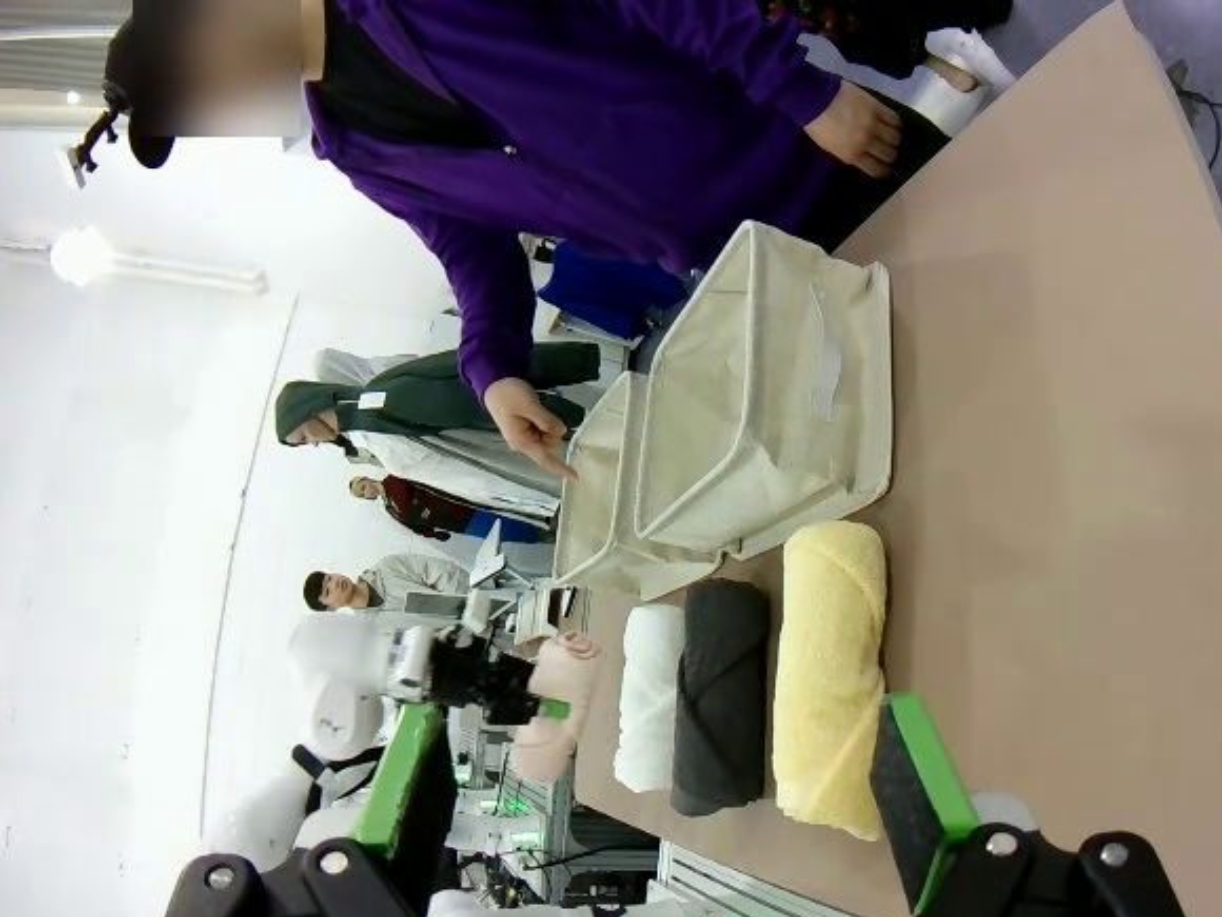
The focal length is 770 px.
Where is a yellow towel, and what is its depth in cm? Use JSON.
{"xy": [831, 684], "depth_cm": 50.8}
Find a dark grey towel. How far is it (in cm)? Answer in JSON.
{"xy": [727, 616], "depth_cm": 69.4}
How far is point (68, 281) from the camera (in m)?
4.698
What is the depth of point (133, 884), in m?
3.808
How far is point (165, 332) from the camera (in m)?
5.256
